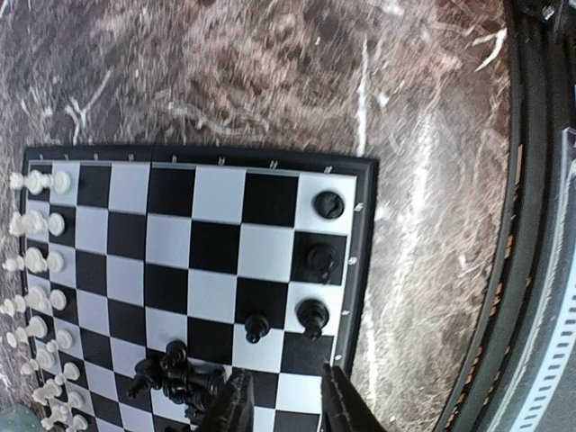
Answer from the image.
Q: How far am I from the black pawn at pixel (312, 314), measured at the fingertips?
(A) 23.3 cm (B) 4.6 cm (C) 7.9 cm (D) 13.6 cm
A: C
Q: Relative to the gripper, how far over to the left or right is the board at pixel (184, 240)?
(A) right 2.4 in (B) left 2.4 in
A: B
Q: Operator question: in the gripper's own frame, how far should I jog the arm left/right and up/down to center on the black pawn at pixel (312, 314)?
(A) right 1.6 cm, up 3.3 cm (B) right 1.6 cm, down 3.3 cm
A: B
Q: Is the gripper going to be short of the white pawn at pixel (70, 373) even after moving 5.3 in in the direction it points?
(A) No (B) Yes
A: A
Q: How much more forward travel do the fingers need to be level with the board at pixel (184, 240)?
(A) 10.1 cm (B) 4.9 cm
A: A
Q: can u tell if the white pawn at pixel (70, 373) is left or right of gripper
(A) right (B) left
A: B
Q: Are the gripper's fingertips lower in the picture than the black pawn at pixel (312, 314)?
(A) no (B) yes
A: B
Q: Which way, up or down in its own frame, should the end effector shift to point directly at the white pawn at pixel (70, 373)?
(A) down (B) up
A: A
